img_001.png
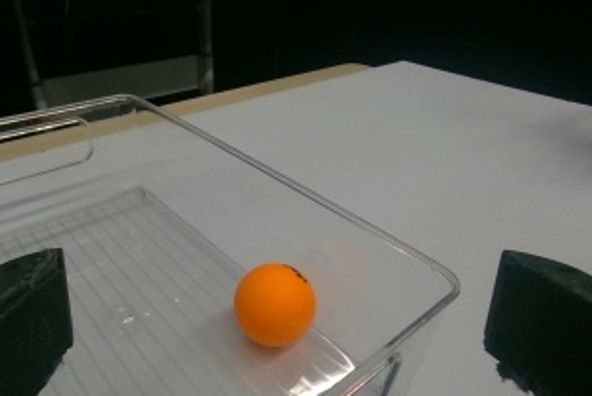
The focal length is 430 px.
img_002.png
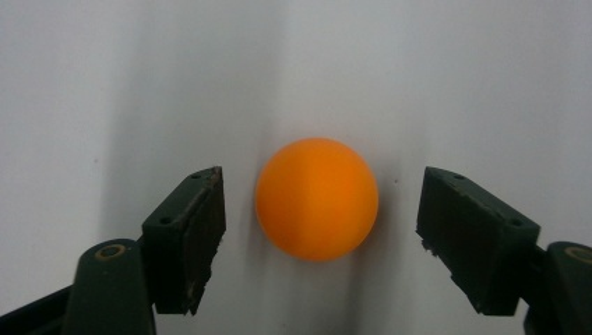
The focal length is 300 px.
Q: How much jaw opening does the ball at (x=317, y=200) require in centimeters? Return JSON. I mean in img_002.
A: {"value_cm": 3.9}
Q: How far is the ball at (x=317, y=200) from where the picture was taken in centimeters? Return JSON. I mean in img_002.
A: {"value_cm": 8.8}
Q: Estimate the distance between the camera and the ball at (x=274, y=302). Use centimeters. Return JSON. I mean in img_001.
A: {"value_cm": 20.0}
